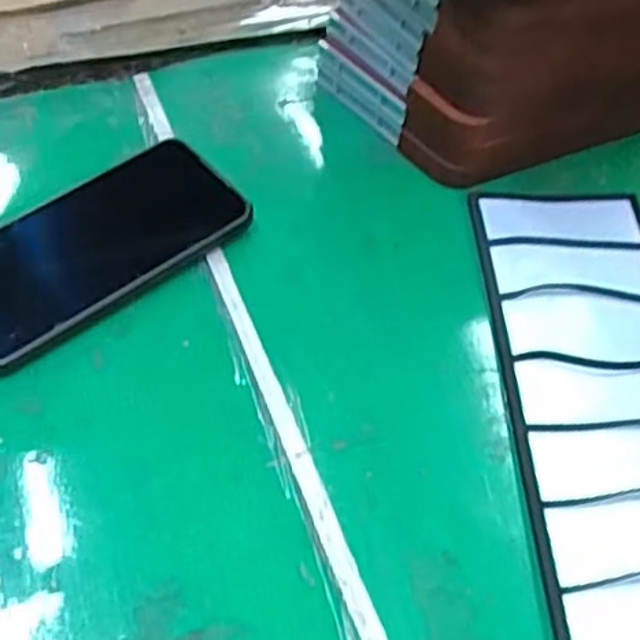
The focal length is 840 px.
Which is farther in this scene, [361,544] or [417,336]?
[417,336]

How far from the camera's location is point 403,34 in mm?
479

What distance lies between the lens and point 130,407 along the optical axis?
1.287ft

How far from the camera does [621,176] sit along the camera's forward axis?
1.686 feet

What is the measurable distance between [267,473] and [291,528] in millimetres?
27

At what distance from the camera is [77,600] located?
0.342m

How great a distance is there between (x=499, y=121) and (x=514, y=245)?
70mm

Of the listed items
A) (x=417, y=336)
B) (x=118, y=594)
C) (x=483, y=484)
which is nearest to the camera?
(x=118, y=594)

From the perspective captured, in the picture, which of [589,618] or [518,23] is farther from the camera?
[518,23]

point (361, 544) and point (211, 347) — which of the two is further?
point (211, 347)

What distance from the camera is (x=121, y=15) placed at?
1.847 feet

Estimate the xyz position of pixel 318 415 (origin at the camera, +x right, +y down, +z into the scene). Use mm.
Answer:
(-1, 45, 401)

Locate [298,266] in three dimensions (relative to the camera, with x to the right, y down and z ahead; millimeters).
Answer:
(-12, -29, 454)

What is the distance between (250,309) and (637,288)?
20.8cm

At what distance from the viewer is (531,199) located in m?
0.495

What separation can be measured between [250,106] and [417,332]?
0.192 meters

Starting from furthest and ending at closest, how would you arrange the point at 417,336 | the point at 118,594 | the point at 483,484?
1. the point at 417,336
2. the point at 483,484
3. the point at 118,594

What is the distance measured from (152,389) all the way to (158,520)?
0.207 ft

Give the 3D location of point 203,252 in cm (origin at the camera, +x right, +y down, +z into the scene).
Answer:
(-6.2, -3.6, 44.2)

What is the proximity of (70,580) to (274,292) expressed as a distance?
0.565 feet

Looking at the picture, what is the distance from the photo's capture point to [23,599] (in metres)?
0.339

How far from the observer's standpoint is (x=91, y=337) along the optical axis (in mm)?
414

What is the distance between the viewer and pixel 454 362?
16.60 inches
